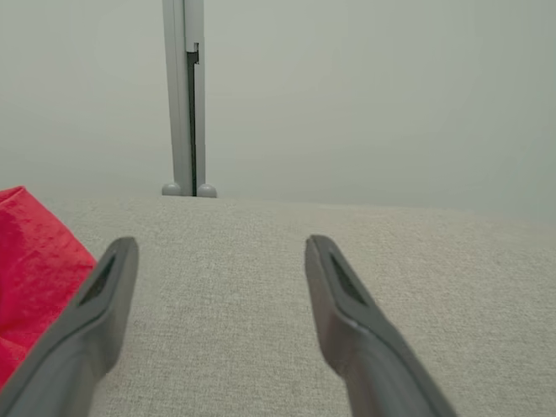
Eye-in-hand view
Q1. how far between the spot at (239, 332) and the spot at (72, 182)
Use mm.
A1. 690 mm

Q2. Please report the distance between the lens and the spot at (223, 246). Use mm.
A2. 374 mm

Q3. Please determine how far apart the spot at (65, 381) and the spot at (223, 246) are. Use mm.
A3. 311 mm

